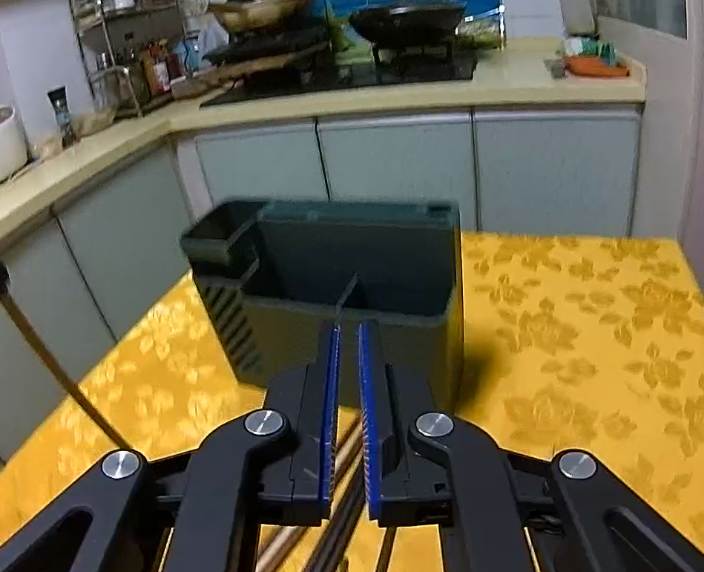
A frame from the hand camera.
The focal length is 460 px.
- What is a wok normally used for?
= It is normally used for cooking food, such as stir-frying.
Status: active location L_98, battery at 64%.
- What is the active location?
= The active location is L_98.
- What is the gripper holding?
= The gripper doesn't appear to be holding anything.
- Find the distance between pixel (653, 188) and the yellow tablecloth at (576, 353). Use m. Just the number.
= 0.614
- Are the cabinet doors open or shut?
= The cabinet doors are shut.
